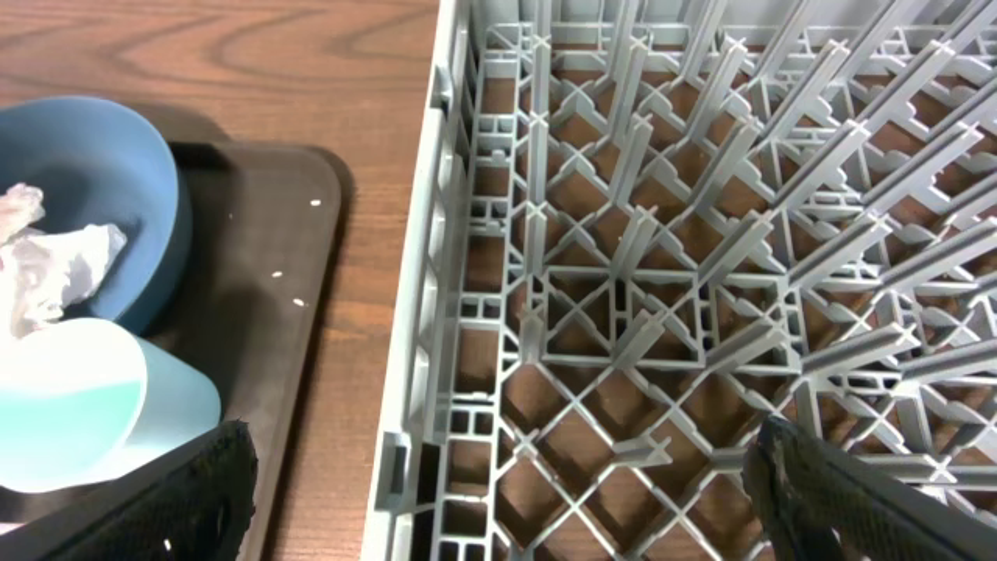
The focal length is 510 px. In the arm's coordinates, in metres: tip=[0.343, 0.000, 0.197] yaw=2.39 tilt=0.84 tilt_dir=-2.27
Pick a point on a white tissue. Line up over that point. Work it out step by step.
White tissue: at (53, 264)
Going straight down, the gripper lands at: (517, 485)
Gap right in the picture ≈ -0.272 m
Gap up in the picture ≈ 0.118 m
Picture right, in the arm's axes = (cos(yaw), sin(yaw)) = (cos(2.39), sin(2.39)) = (-0.731, 0.683)
Picture up, in the arm's axes = (-sin(yaw), cos(yaw)) = (-0.683, -0.731)
Move = gap right × picture right + gap up × picture up = -0.272 × (-0.731, 0.683) + 0.118 × (-0.683, -0.731) = (0.118, -0.272) m
New position = tip + move = (0.343, 0.000) + (0.118, -0.272) = (0.461, -0.272) m
Length of the move = √(0.118² + (-0.272)²) = 0.296 m
Lined up before moving (within 0.02 m)? 0.296 ≥ 0.02, so no
